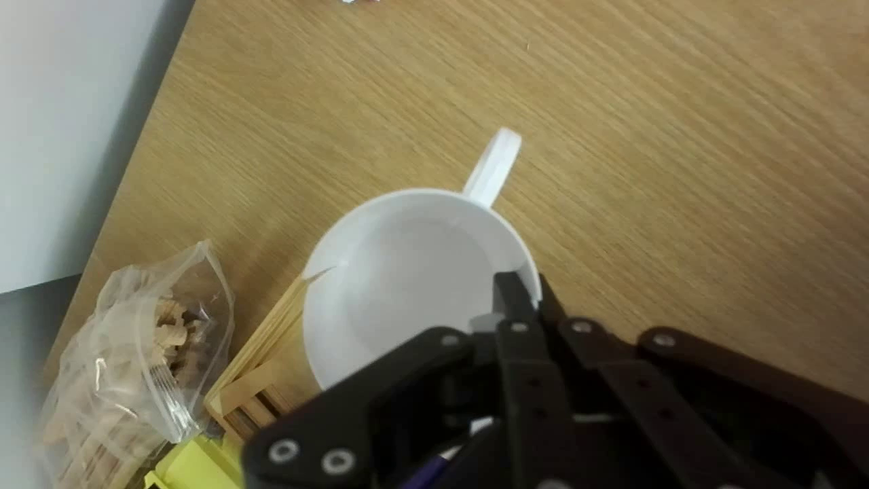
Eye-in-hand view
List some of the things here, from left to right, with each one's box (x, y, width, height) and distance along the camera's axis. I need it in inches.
clear plastic bag: [37, 241, 197, 247]; 13.2 in
wooden crate: [204, 277, 115, 165]; 15.3 in

